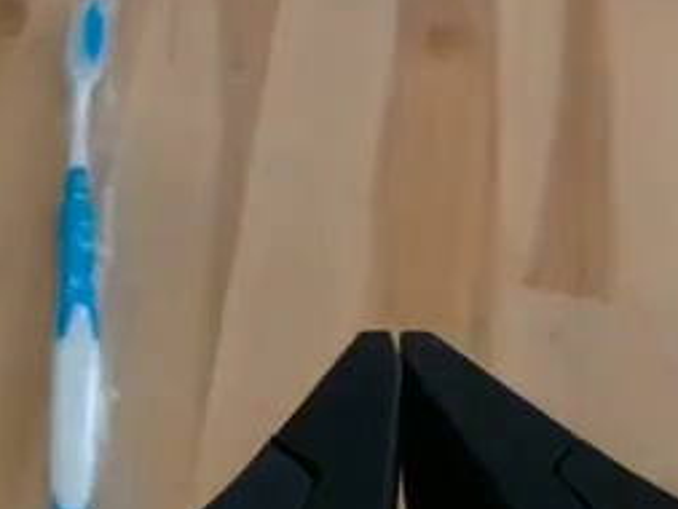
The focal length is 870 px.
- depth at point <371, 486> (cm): 6.8
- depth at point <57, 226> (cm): 27.8
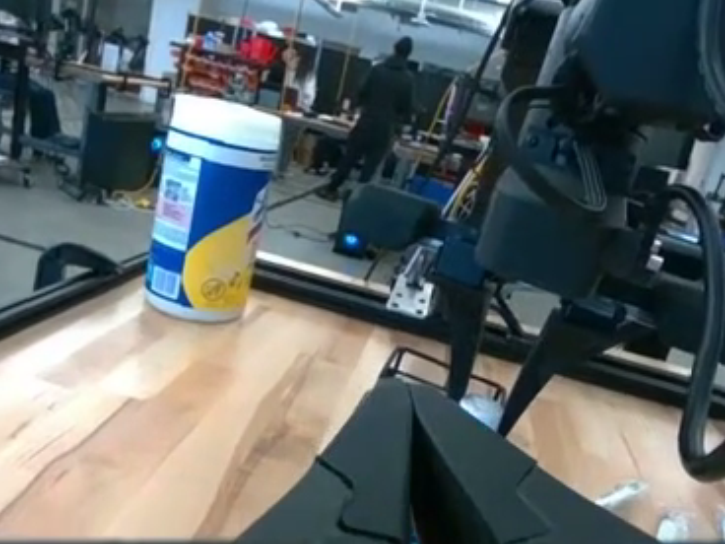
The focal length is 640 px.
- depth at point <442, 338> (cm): 83.1
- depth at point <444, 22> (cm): 497.4
